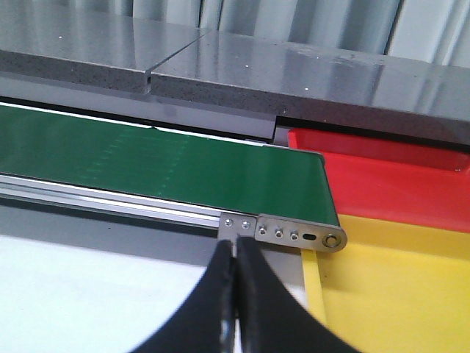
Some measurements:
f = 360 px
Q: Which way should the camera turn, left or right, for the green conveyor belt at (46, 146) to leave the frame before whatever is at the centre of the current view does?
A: right
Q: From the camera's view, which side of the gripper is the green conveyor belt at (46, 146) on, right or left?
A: left
